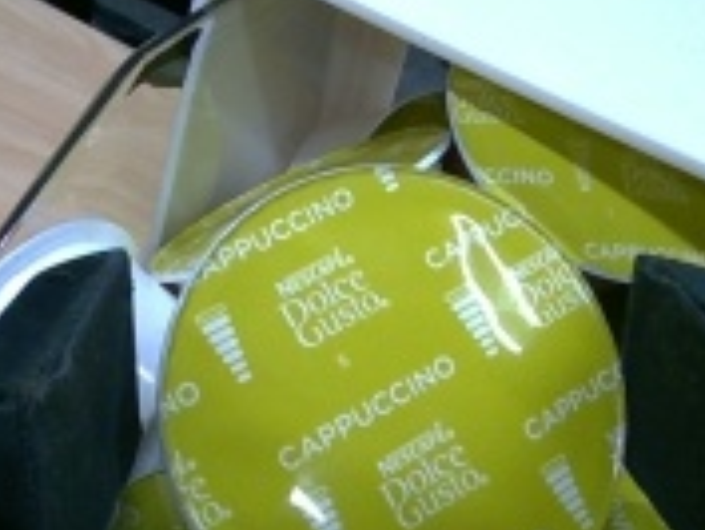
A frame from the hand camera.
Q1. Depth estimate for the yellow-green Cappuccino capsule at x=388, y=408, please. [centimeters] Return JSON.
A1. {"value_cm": 8.6}

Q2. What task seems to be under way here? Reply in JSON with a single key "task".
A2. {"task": "picking up a coffee capsule from a container with a gripper"}

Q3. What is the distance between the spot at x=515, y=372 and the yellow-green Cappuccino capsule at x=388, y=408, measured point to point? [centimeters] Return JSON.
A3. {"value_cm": 1.4}

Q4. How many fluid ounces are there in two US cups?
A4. Two US cups make 16 US fluid ounces.

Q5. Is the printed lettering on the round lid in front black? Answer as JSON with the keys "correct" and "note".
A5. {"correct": false, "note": "The lettering on the round lid is white, not black."}

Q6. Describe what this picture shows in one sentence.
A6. A close-up view between two dark gripper fingers shows yellow-green Nescafé Dolce Gusto Cappuccino capsules in a container, with a wooden-looking surface in the upper left.

